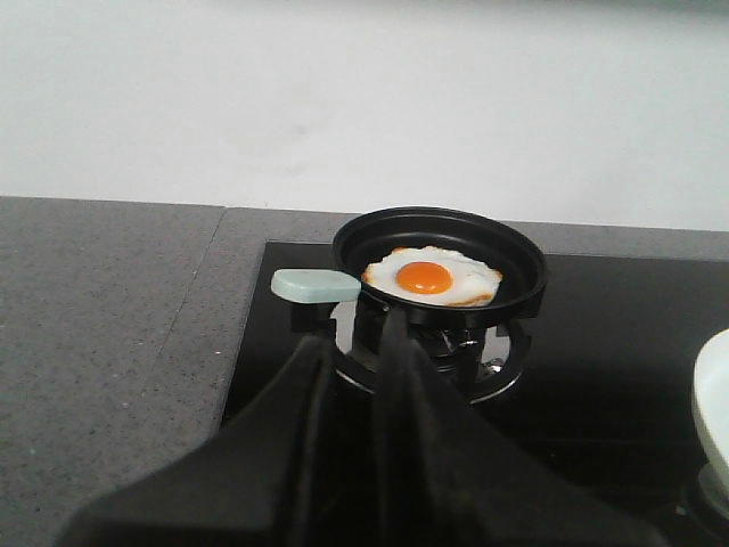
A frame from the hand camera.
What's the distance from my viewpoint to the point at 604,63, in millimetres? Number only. 642
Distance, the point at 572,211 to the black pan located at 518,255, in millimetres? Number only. 317
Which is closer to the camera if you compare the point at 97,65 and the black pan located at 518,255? black pan located at 518,255
